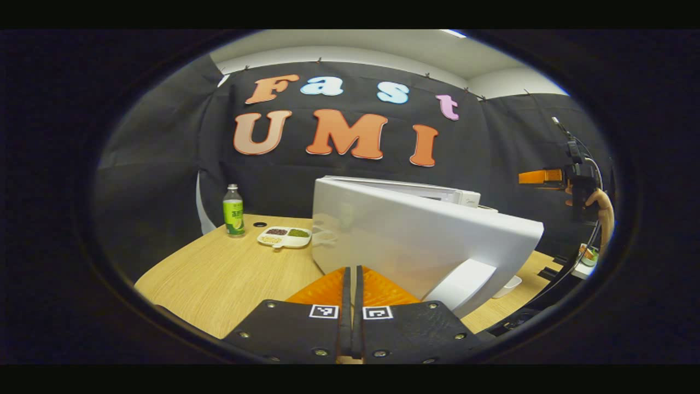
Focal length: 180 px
nearer of point x=306, y=157 and the open microwave door located at x=415, y=246 = open microwave door located at x=415, y=246
nearer of point x=448, y=299 and point x=212, y=204 = point x=448, y=299
nearer of point x=227, y=125 and point x=439, y=108 = point x=227, y=125
point x=377, y=133 z-depth (millimetres) = 824
